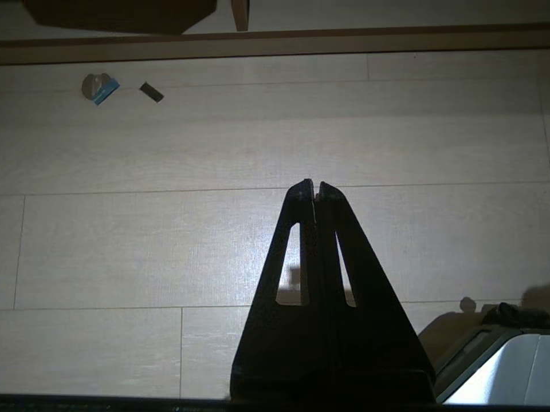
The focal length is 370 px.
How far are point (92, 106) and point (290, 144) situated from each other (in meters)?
0.37

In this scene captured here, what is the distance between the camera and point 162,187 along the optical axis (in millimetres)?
655

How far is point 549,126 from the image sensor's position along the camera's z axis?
25.45 inches

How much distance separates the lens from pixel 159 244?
0.64 metres

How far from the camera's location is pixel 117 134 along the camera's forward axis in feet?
2.21

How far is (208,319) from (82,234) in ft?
0.87

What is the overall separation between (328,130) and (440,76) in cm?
22.9

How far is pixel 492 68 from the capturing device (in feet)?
2.19

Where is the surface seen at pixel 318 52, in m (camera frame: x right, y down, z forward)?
(0.080, -0.281, 0.681)

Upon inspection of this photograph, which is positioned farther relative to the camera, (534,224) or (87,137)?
(87,137)

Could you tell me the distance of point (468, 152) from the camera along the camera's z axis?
644 mm

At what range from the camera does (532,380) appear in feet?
1.15

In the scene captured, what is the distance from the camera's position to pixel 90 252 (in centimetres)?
64.0

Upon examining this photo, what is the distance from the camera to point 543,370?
351mm

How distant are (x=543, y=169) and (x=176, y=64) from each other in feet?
2.23

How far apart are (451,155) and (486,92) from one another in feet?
0.44

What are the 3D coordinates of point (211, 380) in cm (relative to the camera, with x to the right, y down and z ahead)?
(-10.1, 27.9, 59.2)

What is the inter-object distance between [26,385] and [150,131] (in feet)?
1.55

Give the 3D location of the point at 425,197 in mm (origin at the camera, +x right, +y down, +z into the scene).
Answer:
(259, -16, 633)
